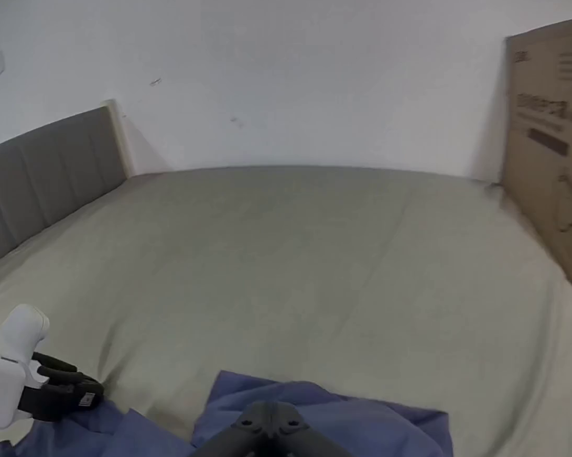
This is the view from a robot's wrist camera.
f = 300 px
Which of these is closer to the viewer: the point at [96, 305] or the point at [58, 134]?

The point at [96, 305]

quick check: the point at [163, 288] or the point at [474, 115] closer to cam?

The point at [163, 288]

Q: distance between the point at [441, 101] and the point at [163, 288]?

0.940 meters

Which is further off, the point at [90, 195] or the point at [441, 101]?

The point at [90, 195]

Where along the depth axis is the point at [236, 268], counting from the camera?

0.483 meters

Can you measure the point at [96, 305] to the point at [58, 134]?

0.872 meters

